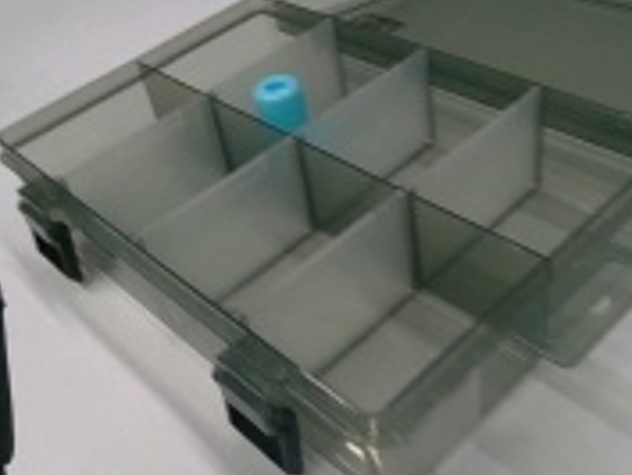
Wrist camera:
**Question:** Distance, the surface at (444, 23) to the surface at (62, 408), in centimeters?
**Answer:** Looks like 24.3 cm.

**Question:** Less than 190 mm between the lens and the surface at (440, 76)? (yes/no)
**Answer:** No.

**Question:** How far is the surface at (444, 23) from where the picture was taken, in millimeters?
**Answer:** That's 366 mm.

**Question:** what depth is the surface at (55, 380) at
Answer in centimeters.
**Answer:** 24.8 cm from the camera.

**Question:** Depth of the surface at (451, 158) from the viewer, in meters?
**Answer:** Maybe 0.232 m.

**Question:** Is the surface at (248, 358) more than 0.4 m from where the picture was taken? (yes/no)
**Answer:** No.

